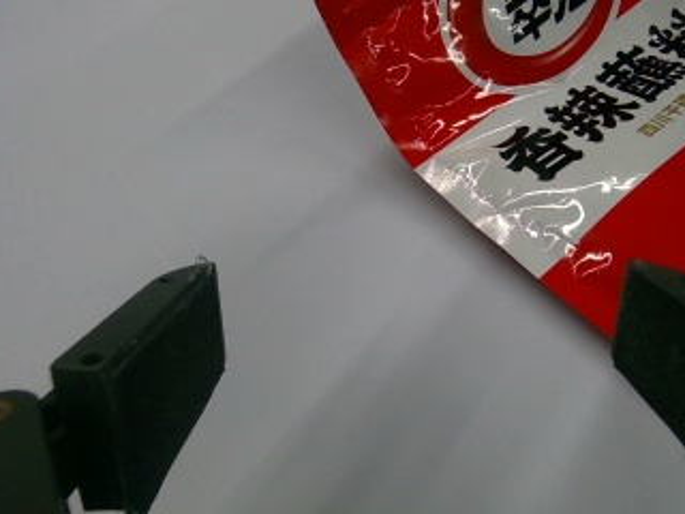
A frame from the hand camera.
<question>Determine whether the point at x=585, y=480 is positioned farther from the camera than the point at x=632, y=240.</question>
<answer>No</answer>
<question>Is the point at x=484, y=354 farther from the camera than the point at x=240, y=268, or is it the other way around?</question>
<answer>The point at x=240, y=268</answer>
<question>Work out how far the point at x=568, y=76 is from the camera's viewpoint. [cm] A rough figure will do.</question>
<answer>18 centimeters</answer>
<question>From this vantage point, how far off is the point at x=268, y=228? [cm] A rough figure will do.</question>
<answer>18 centimeters</answer>
<question>What's the depth of the point at x=255, y=159 in this frame? [cm] A rough figure will do.</question>
<answer>20 centimeters</answer>
<question>The point at x=568, y=76 to the point at x=484, y=354, how far? [cm] A rough figure will do.</question>
<answer>12 centimeters</answer>
